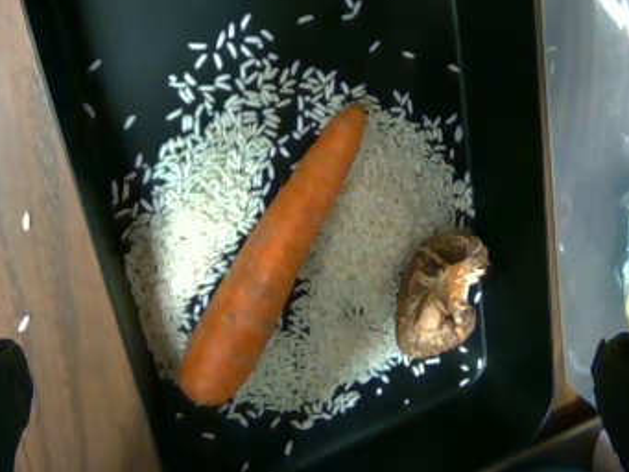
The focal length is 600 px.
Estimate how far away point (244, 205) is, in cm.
25.0
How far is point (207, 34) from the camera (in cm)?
23.0
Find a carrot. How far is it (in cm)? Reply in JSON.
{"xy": [238, 321], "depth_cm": 23.4}
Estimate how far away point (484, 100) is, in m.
0.277
